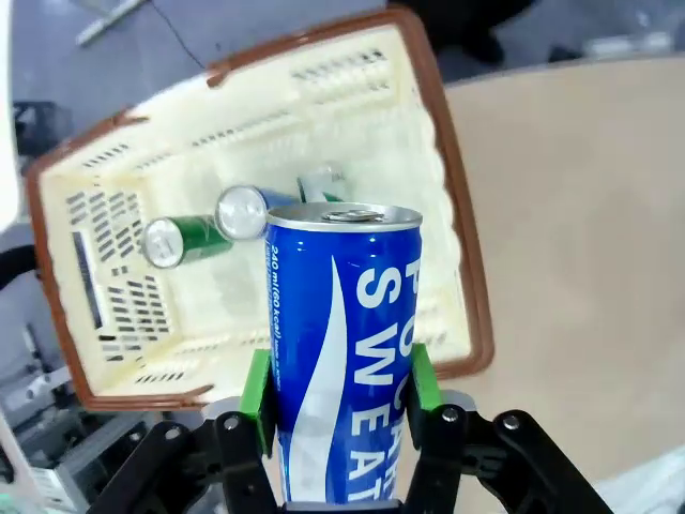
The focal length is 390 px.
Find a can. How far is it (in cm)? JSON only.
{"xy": [343, 354], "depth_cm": 11.0}
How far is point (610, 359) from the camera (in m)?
0.421
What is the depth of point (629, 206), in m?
0.390
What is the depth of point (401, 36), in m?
0.224
